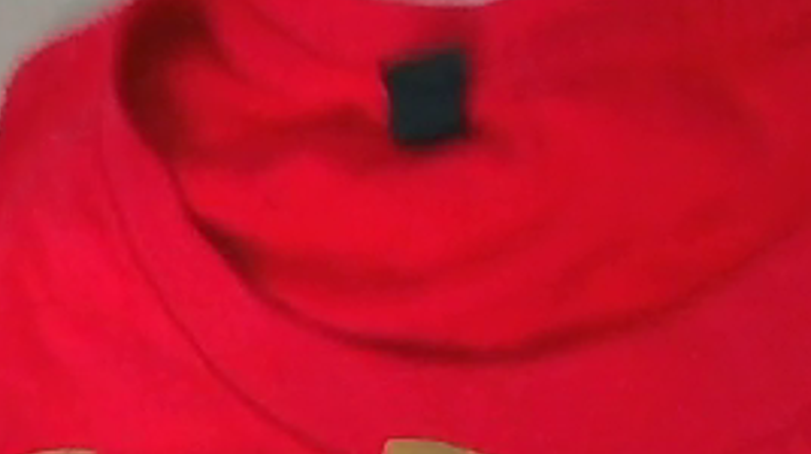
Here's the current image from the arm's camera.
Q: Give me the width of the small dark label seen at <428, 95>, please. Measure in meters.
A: 0.014 m, roughly.
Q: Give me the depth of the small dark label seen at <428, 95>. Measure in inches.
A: About 8.0 in from the camera.
